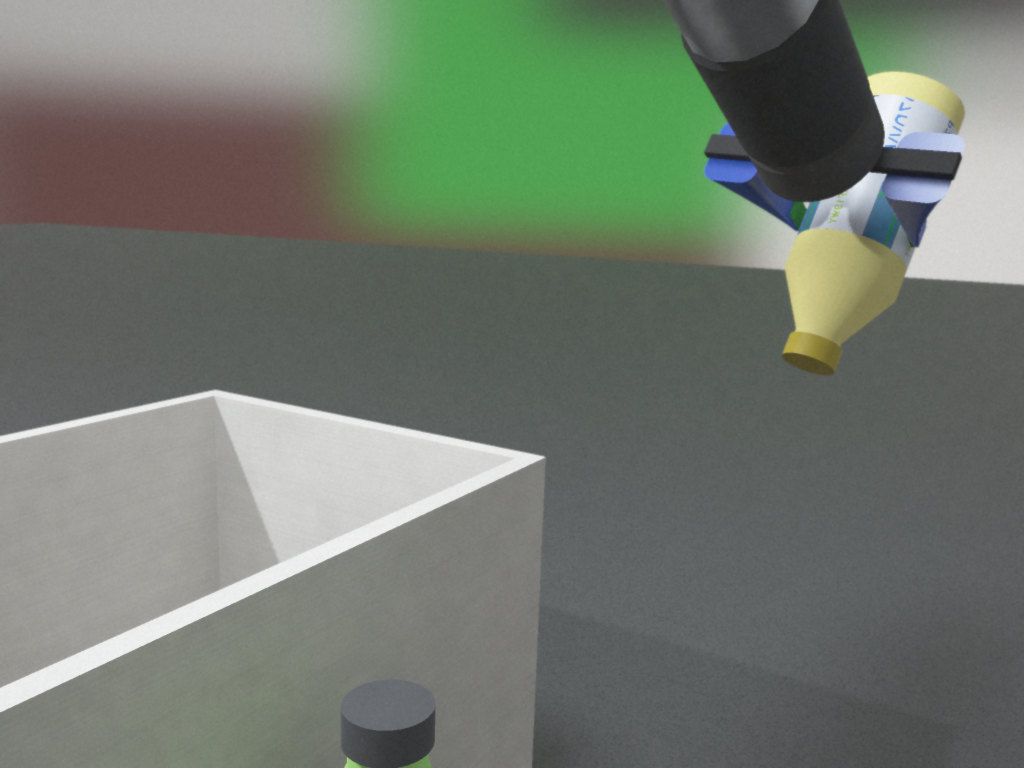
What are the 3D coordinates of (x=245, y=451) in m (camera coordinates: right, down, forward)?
(-0.177, 0.045, 0.627)

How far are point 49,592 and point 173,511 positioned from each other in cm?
9.2

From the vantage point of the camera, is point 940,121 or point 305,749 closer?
point 305,749

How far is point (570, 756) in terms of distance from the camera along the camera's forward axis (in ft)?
2.037

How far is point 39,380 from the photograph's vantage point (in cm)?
163.9

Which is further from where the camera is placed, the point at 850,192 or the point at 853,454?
the point at 853,454

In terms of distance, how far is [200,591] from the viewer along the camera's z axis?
2.127ft

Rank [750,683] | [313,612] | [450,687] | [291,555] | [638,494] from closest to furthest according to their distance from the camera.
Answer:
[313,612] < [450,687] < [291,555] < [750,683] < [638,494]

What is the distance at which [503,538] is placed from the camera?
1.615 ft

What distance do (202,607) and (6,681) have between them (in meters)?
0.286

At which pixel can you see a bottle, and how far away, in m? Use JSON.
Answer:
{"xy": [859, 234], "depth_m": 0.514}

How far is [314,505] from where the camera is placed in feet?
1.975

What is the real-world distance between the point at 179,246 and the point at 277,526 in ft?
13.907

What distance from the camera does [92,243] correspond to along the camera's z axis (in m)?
4.532

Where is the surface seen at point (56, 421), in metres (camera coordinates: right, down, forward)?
(-0.666, 0.055, 1.383)

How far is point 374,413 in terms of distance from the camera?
1.495 meters

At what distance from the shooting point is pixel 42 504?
53.7 centimetres

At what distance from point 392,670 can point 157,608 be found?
26.6 centimetres
